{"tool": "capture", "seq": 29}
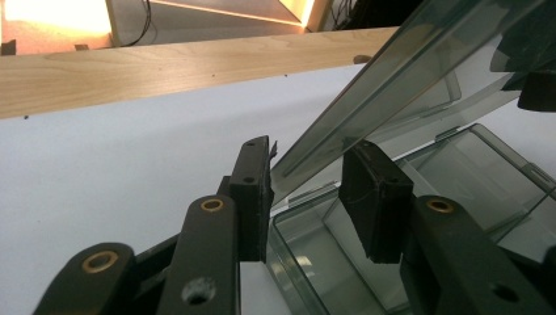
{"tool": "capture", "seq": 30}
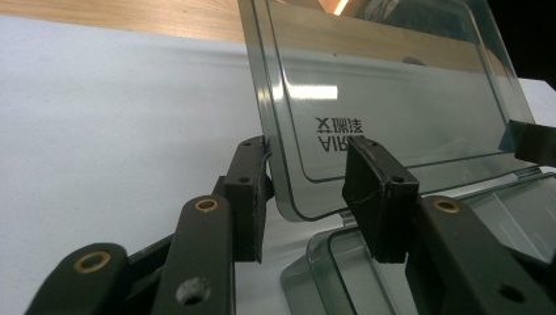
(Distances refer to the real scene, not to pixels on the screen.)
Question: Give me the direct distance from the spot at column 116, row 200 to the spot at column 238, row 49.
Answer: Somewhere around 12.2cm.

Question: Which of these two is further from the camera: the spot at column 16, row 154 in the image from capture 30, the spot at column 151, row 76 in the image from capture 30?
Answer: That's the spot at column 151, row 76 in the image from capture 30.

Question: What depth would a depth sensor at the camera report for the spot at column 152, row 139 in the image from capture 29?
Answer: Looks like 19.5cm.

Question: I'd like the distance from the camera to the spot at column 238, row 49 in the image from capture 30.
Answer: Somewhere near 18.6cm.

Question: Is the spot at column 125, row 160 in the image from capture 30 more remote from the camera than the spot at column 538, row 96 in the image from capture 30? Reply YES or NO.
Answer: NO

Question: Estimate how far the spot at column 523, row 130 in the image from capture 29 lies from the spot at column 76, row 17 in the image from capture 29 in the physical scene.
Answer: Roughly 180.2cm.

